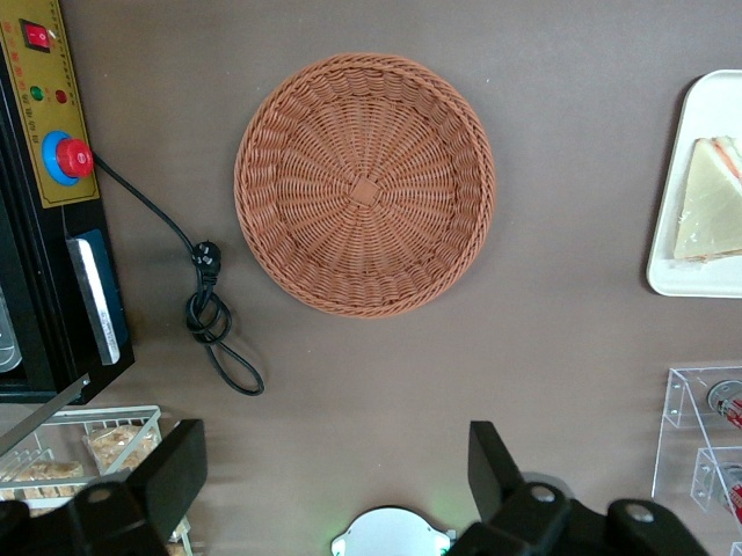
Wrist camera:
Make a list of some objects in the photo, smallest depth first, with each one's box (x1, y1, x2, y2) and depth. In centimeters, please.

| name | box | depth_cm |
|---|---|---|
| black electric oven | [0, 0, 133, 403] | 48.6 |
| packaged bread | [674, 137, 742, 261] | 50.9 |
| white rectangular tray | [647, 70, 742, 298] | 51.4 |
| round brown wicker basket | [235, 53, 495, 317] | 53.9 |
| packaged bread | [0, 461, 83, 500] | 57.4 |
| packaged bread | [83, 425, 159, 473] | 63.6 |
| white wire basket | [0, 405, 194, 556] | 67.2 |

